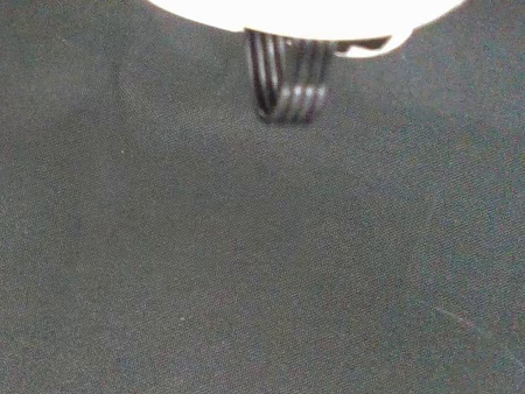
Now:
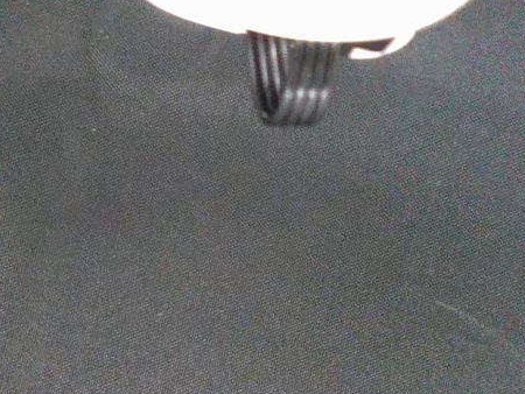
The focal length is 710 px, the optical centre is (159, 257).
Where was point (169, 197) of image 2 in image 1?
[191, 212]
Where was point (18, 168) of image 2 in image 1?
[53, 186]
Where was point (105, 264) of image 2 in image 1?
[132, 272]
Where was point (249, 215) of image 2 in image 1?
[263, 228]
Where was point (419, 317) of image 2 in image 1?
[420, 322]
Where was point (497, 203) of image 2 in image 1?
[490, 218]
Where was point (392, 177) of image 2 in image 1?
[393, 194]
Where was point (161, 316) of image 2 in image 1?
[183, 320]
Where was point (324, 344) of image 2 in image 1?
[333, 347]
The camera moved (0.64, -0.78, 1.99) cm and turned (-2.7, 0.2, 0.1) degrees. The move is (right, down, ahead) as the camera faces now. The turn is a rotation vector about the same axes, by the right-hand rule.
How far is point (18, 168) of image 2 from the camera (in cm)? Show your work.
Same point in image 1: (53, 186)
Lens distortion: small
Corrected for the turn = (53, 186) rotated by (2.7, -0.2, -0.1) degrees = (50, 152)
Disparity in x = 50 - 18 = 32 px
Pixels from centre = 50 - 159 = -109 px
Depth = (focal length * move right - pixels from centre * move ahead) / disparity = (710 * 0.64 - (-109) * 1.99) / 32 = (454.4 - (-216.91)) / 32 = 671.31 / 32 = 21.0 cm
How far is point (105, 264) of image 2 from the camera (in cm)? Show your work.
Same point in image 1: (132, 272)
Lens distortion: small
Corrected for the turn = (132, 272) rotated by (2.7, -0.2, -0.1) degrees = (130, 239)
Disparity in x = 130 - 105 = 25 px
Pixels from centre = 130 - 159 = -29 px
Depth = (focal length * move right - pixels from centre * move ahead) / disparity = (710 * 0.64 - (-29) * 1.99) / 25 = (454.4 - (-57.71)) / 25 = 512.11 / 25 = 20.5 cm
